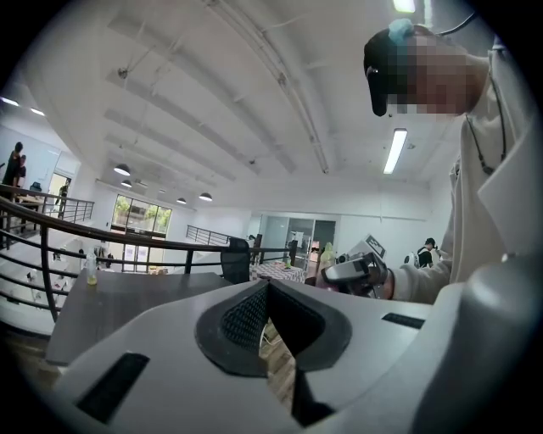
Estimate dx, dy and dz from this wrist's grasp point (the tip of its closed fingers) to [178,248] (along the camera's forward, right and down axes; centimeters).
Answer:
(101.2, -92.8, 27.9)

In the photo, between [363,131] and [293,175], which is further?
[293,175]

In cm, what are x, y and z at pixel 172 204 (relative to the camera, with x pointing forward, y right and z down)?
(617.9, -541.6, -64.0)

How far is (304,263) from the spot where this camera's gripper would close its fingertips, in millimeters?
5561

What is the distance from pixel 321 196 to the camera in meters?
3.644

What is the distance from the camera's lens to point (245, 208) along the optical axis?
5217 mm

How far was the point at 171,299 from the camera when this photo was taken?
584 millimetres

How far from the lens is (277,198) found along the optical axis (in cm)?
445.2

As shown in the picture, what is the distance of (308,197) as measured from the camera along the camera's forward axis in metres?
3.861

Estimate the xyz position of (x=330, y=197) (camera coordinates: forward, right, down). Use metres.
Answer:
(3.479, 1.765, -0.527)

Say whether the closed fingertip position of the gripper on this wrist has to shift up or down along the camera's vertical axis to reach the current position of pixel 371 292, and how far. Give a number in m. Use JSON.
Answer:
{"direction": "down", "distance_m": 0.086}

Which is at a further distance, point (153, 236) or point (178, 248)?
point (153, 236)

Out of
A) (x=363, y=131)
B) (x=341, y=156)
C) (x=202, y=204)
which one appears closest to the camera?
(x=363, y=131)

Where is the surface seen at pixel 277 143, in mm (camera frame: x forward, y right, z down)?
(3154, 226, -1942)

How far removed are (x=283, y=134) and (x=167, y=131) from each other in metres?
3.577

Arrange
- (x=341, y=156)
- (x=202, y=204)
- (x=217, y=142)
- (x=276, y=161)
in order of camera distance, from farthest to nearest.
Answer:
(x=202, y=204) → (x=276, y=161) → (x=217, y=142) → (x=341, y=156)

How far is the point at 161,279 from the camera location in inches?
30.38

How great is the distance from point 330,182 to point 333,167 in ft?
1.502

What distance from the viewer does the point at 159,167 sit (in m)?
4.656

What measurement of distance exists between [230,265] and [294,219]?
462.1 cm

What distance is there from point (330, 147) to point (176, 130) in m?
4.316

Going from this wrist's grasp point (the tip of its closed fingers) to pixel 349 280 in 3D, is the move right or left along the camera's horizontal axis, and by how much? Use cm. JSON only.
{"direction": "right", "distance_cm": 12.4}

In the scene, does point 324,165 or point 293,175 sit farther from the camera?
point 293,175

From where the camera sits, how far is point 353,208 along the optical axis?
3.082 meters

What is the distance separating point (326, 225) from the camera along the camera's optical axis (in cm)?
500.8

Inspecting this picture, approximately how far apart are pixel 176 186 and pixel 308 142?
6.798m

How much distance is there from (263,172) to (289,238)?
3.078m
